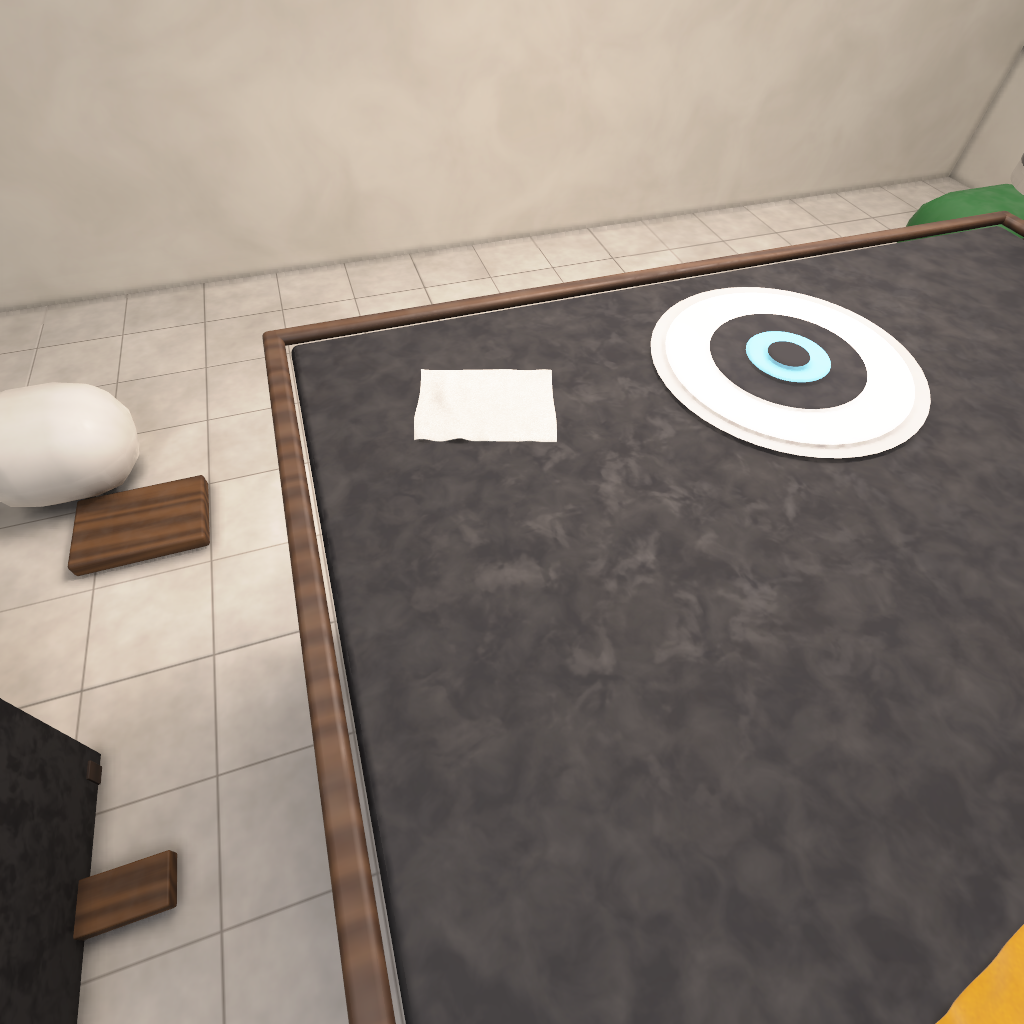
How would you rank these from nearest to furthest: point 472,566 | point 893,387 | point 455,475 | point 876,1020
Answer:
point 876,1020
point 472,566
point 455,475
point 893,387

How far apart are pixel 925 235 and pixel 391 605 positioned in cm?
142.3

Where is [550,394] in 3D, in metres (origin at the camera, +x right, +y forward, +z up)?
(0.062, 0.935, 0.188)

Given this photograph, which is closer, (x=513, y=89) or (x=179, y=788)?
(x=179, y=788)

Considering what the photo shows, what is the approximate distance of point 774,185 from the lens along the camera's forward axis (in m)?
3.068

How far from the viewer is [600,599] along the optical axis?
2.317 feet

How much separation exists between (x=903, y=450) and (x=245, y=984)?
146.4 centimetres

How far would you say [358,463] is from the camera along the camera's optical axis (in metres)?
0.834

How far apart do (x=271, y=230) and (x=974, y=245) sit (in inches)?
94.82

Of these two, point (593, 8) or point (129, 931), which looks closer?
point (129, 931)

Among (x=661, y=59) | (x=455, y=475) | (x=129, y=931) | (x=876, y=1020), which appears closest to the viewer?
(x=876, y=1020)

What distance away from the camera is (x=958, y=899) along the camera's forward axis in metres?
0.525

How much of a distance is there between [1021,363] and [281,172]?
2.454 m

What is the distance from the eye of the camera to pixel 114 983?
3.518 ft

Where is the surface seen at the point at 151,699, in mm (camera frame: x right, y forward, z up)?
(-864, 1397, -450)

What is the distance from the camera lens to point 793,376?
3.136 ft

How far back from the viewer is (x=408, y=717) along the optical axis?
0.613m

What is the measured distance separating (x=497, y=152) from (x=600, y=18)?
598 millimetres

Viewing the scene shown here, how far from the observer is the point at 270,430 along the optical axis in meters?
1.970

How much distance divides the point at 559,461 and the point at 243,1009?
1140mm

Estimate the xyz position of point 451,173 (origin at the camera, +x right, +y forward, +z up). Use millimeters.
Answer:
(-260, 2502, 1454)

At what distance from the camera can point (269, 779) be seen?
4.245 ft

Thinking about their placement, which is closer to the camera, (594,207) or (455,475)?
(455,475)
